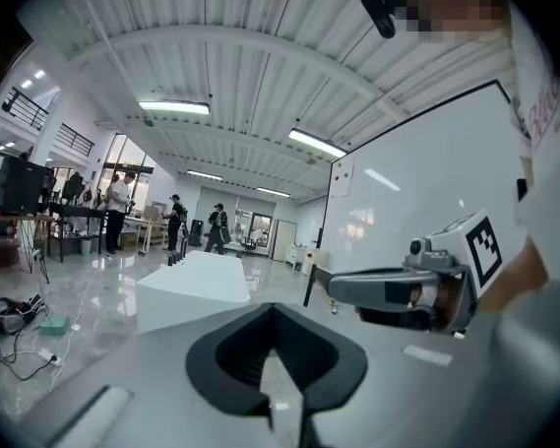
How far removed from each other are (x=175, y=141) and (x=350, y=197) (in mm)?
4079

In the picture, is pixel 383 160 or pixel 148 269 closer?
pixel 383 160

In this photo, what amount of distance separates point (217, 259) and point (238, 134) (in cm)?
230.2

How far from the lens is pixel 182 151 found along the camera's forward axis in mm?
3452

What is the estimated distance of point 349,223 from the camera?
0.852 m

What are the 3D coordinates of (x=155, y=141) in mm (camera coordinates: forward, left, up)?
(2881, 3147, 2206)

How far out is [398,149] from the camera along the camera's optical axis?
23.28 inches

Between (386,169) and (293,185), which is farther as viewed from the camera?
(293,185)

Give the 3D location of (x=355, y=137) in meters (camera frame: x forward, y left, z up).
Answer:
(2.158, -1.253, 1.443)

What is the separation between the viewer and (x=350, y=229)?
83.3 cm

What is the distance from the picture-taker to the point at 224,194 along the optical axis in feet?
15.254

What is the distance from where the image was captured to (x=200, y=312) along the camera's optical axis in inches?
27.72

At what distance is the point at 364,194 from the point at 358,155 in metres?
0.291

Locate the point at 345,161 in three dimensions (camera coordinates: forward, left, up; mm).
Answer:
(981, -468, 444)

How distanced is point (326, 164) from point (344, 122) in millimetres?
1219

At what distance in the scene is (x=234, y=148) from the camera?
125.04 inches

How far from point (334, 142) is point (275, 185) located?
8.212ft

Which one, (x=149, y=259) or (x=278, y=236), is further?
(x=278, y=236)

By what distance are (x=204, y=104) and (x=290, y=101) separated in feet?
3.798

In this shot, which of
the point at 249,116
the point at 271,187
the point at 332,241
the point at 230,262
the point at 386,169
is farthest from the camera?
the point at 271,187

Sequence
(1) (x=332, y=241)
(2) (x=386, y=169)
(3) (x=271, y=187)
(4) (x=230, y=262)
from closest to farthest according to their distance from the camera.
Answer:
(2) (x=386, y=169)
(1) (x=332, y=241)
(4) (x=230, y=262)
(3) (x=271, y=187)

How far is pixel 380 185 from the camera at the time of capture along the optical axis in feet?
2.241

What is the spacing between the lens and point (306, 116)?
196.1cm
